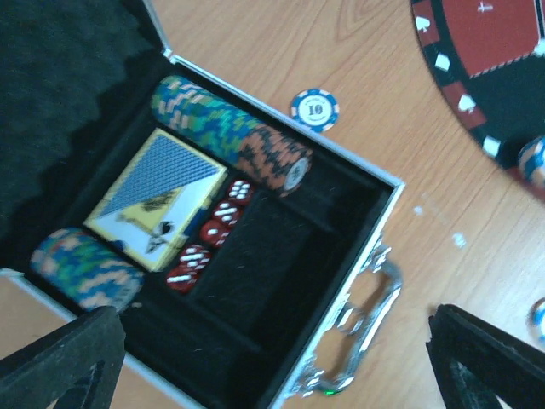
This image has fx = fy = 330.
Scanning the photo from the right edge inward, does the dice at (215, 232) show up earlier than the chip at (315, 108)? no
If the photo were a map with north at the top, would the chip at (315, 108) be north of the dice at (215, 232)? yes
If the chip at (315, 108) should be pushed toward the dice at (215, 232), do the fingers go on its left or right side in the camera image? right
